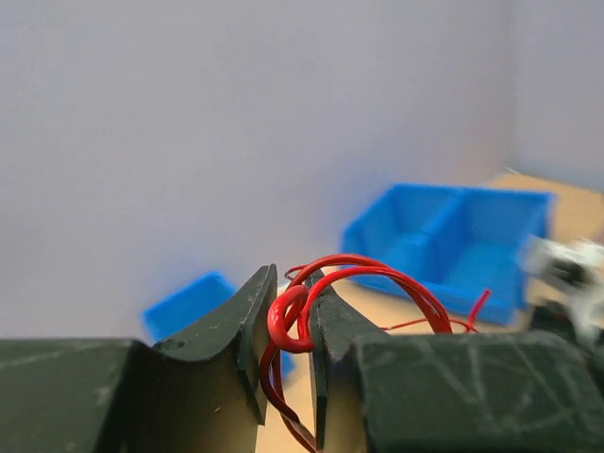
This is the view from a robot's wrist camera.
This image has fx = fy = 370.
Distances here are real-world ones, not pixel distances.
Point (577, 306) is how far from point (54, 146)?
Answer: 26 inches
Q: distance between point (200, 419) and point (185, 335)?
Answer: 1 inch
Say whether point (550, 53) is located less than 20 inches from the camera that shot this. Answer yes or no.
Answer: no
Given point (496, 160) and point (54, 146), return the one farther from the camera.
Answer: point (496, 160)
